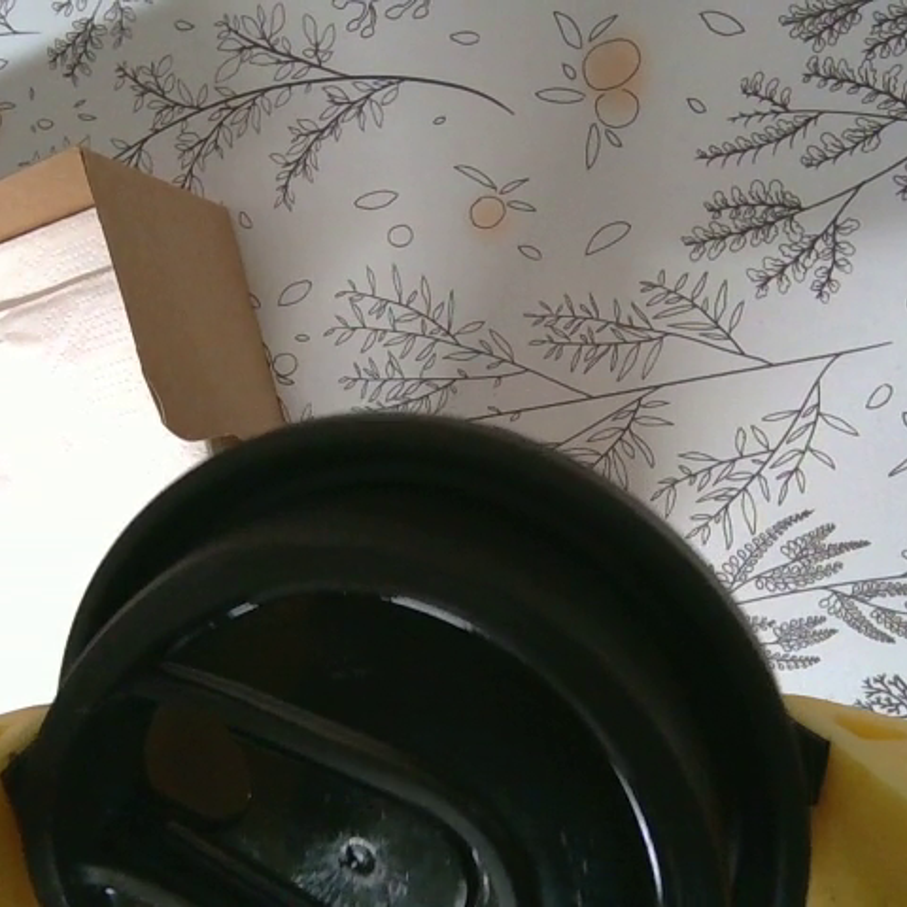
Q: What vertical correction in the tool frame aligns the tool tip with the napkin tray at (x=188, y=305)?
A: Up 3 cm
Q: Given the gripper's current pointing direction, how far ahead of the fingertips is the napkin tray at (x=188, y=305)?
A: 10 cm
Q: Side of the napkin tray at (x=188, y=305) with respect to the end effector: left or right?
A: Left
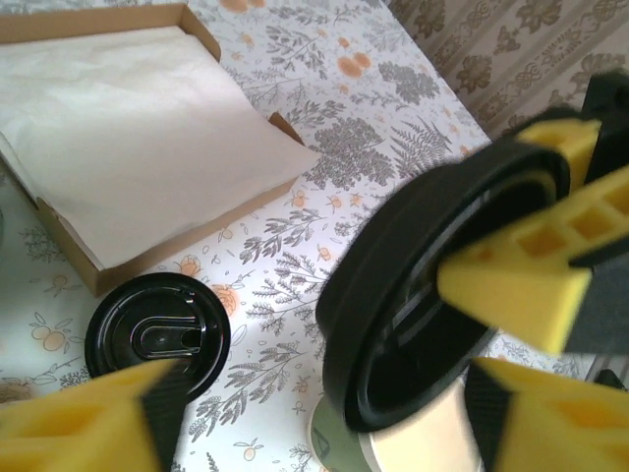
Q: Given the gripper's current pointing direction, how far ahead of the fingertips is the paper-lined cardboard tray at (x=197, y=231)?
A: 19 cm
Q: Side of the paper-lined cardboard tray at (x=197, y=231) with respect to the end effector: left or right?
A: Left
